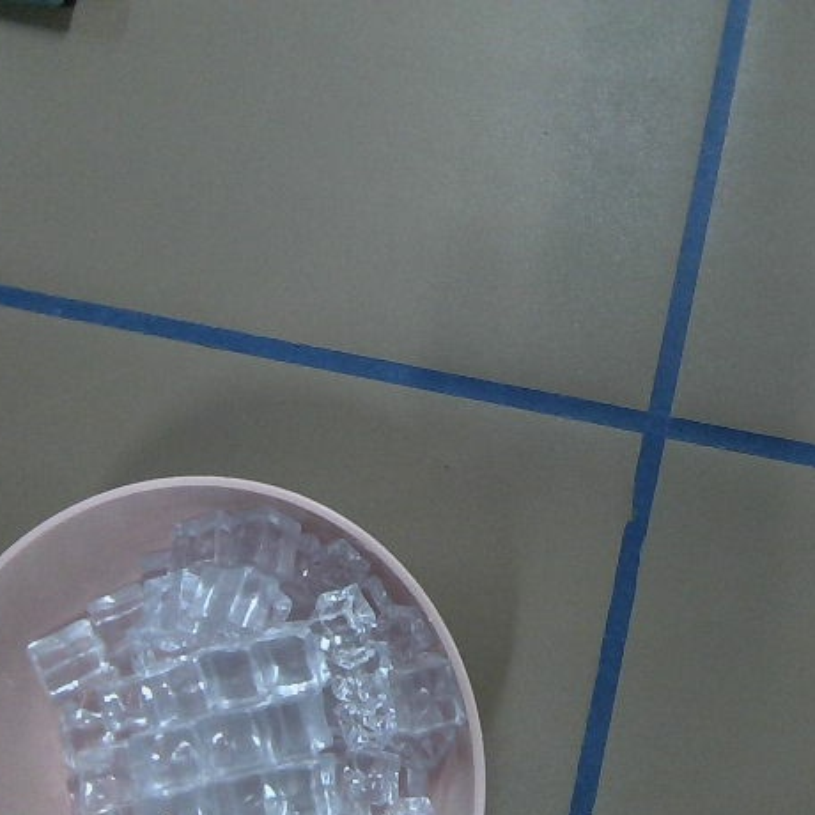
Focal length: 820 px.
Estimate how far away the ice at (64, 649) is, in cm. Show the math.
True span ≈ 2.4 cm
Opposite edges: (55, 630), (82, 684)
Apparent span = √((82 - 55)² + (684 - 630)²) = 60 px
Depth = focal length · true span / apparent span = 820 · 2.4 / 60 = 32.8 cm
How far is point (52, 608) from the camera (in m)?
0.32
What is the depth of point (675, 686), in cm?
35.9
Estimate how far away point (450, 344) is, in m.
0.38
